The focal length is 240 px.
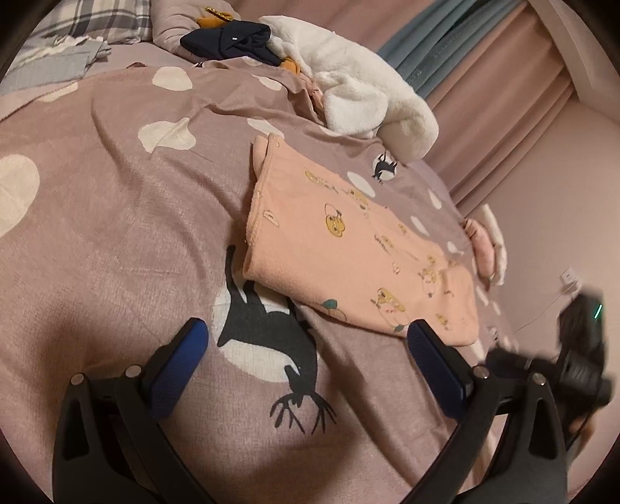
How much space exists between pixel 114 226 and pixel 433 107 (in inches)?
56.98

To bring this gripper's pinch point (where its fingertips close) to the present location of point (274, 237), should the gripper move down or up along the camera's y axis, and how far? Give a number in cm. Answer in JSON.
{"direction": "up", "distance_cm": 4.3}

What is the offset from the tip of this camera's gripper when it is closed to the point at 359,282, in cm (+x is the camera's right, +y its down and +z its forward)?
(3.5, -1.4, 3.4)

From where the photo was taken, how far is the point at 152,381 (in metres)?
0.053

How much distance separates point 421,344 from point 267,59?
59.4cm

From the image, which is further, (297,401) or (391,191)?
(391,191)

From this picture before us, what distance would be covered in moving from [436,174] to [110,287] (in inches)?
59.78

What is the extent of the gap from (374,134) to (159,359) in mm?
602

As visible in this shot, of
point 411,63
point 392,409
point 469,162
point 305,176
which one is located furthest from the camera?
point 469,162

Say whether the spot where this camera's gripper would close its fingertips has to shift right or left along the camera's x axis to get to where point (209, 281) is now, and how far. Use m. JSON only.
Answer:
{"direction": "left", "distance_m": 0.050}

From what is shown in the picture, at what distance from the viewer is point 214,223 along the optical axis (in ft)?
0.435

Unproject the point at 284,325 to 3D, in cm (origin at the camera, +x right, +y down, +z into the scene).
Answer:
(-1.4, 3.8, 12.1)

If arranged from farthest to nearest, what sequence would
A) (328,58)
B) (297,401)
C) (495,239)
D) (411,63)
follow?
(411,63) → (495,239) → (328,58) → (297,401)

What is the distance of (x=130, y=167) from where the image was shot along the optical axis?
108 millimetres

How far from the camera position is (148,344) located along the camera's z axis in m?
0.072

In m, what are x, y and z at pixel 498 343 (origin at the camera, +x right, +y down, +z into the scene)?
(0.433, 0.209, 0.390)

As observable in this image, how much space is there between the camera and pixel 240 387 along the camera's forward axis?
8.3 cm

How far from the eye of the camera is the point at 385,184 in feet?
1.726

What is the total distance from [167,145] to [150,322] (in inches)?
5.55

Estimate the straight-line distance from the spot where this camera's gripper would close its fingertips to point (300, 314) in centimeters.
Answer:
0.6

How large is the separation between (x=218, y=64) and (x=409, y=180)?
51.5 cm

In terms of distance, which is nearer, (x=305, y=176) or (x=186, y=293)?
(x=186, y=293)

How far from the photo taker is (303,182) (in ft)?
0.619

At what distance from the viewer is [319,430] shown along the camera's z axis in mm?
88

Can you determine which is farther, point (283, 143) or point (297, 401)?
point (283, 143)

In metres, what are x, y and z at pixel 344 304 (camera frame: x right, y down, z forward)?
(0.020, 0.032, 0.141)

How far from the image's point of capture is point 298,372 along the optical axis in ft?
0.346
